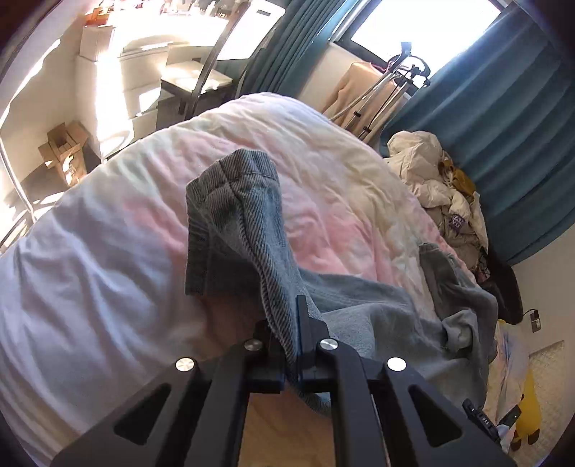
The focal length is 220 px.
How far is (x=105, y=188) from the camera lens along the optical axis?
0.182m

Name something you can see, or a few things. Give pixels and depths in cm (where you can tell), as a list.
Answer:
- stretched sleeve [234,215]
- bed [108,251]: 16.0 cm

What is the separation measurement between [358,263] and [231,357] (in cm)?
27.8

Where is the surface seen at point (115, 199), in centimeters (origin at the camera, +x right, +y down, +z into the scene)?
(-18.6, -4.9, 18.3)

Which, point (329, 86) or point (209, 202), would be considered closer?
point (209, 202)

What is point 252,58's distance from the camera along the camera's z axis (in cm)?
84.3

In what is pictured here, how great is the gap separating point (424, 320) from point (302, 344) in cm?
41.2

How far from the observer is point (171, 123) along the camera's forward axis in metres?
1.116

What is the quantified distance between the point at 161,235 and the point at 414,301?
0.436 meters

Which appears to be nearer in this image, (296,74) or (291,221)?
(291,221)

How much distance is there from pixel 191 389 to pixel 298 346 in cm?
4.4

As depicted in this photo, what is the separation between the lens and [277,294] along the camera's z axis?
86 millimetres

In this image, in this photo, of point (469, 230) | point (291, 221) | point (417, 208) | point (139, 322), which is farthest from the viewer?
point (469, 230)

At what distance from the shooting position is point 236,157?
101 millimetres

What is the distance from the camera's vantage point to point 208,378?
65 millimetres

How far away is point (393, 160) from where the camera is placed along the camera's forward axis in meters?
0.957

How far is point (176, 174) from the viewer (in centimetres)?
23.8

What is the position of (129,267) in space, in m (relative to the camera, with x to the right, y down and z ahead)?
(-0.146, 0.020, 0.167)
